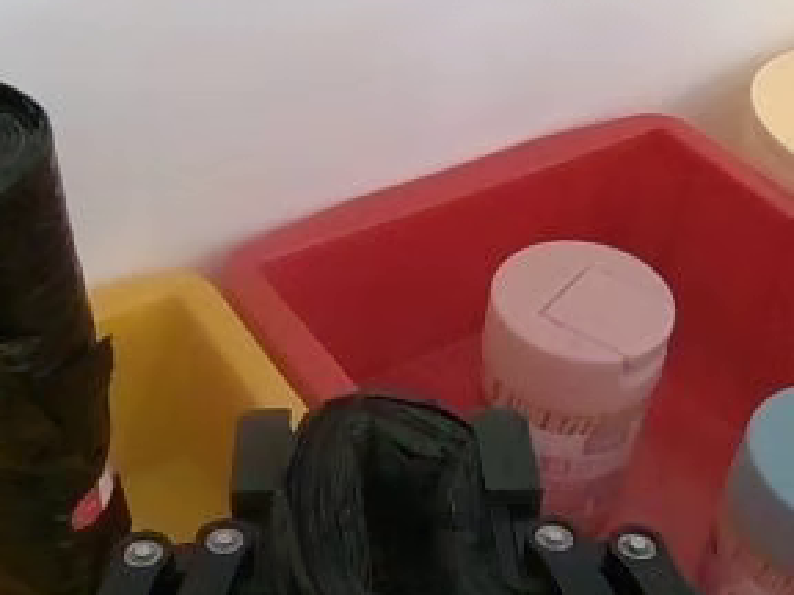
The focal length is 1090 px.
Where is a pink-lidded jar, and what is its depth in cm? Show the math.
Location: (583, 320)
Endpoints: (484, 350), (646, 404)
Apparent span = sqrt((646 - 484)^2 + (404 - 350)^2) = 171 px
Actual span: about 4.7 cm
Distance = focal length * actual span / apparent span = 1090 * 4.7 / 171 = 30.0 cm
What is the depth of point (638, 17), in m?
0.377
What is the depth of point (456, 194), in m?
0.360
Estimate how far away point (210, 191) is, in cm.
30.8
